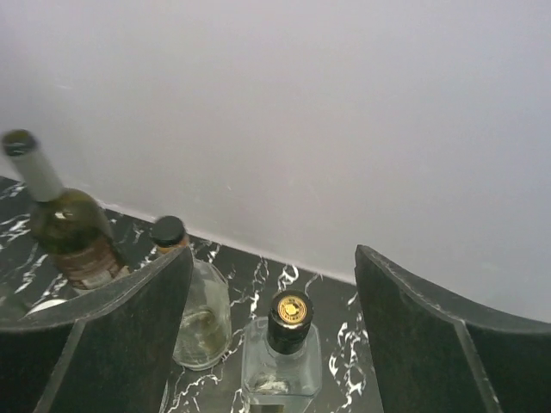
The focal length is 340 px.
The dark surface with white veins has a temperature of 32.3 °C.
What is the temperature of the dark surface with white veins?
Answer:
Its temperature is 32.3 °C.
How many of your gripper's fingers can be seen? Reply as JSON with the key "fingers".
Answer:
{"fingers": 2}
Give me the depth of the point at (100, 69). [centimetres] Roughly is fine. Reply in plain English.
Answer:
The distance from the camera to the point at (100, 69) comes out to 42 cm.
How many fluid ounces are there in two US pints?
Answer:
32 US fluid ounces
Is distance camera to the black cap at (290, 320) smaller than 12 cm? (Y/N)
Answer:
N
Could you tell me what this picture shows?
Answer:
Several glass bottles stand on a dark surface with white veins against a pale wall, with two dark gripper fingers in the foreground.
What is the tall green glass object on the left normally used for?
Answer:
It is normally used for holding wine.
